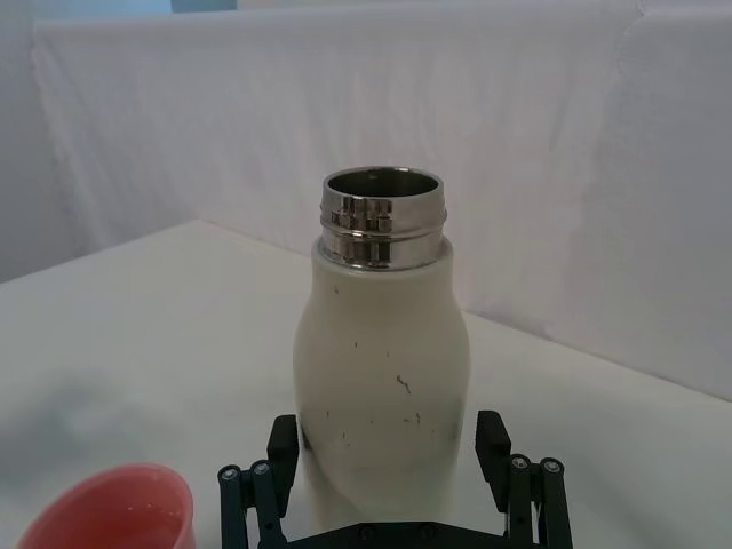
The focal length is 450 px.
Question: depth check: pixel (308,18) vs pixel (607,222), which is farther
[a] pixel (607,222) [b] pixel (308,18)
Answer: b

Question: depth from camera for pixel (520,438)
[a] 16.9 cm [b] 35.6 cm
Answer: b

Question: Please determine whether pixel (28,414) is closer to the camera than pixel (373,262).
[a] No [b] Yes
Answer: a

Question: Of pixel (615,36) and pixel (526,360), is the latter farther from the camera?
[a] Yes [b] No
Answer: a

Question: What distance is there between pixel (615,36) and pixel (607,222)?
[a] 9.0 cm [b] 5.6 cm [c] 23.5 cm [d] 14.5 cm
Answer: d

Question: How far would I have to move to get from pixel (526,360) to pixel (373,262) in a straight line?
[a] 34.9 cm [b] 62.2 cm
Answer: a

